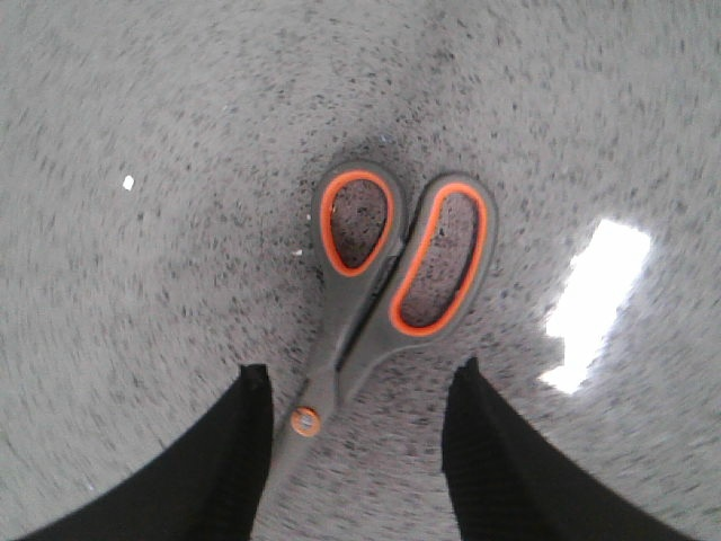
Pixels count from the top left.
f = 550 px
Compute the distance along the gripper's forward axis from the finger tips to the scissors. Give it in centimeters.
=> about 10.3cm
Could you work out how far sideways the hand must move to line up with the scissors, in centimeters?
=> right 0.3cm
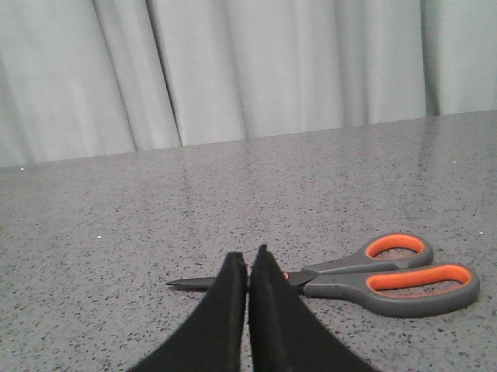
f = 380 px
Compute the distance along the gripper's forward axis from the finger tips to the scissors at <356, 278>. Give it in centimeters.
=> about 10.8cm
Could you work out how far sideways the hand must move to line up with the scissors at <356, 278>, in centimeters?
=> right 7.0cm
